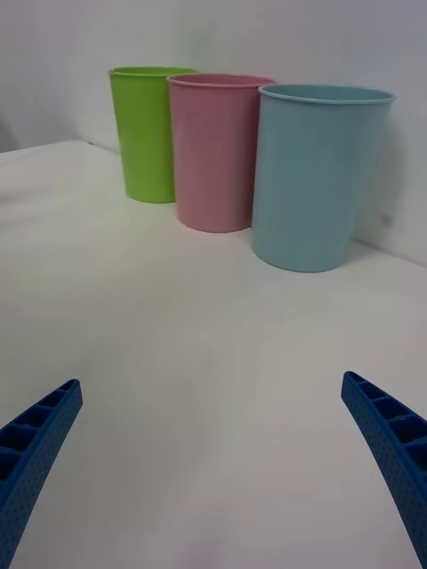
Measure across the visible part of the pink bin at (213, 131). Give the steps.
Actual size ≈ 26.4 cm
Opposite edges: (220, 75), (220, 231)
Size in pixels = 231 - 75 = 156 px
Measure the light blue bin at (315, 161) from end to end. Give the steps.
Actual size ≈ 26.1 cm
Opposite edges: (317, 270), (327, 85)
Size in pixels = sqrt((327 - 317)^2 + (270 - 85)^2) = 185 px
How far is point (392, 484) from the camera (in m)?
0.097
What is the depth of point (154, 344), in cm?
37.8
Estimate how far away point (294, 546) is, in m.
0.230
